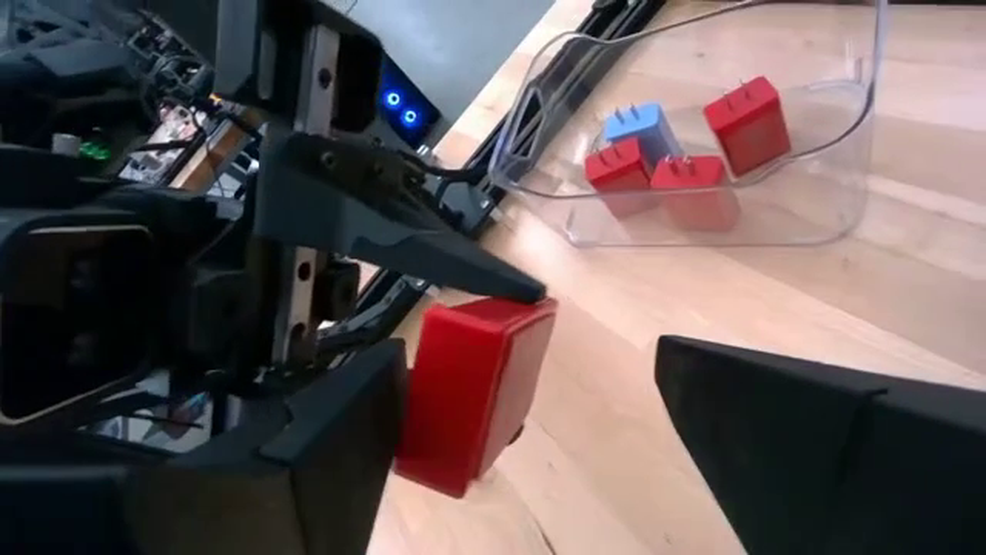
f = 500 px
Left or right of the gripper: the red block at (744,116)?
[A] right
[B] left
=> A
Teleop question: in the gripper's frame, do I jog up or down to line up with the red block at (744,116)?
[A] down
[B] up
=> B
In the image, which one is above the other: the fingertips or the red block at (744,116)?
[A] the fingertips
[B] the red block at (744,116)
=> B
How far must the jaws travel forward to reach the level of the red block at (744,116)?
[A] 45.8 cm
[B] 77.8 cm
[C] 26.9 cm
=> C
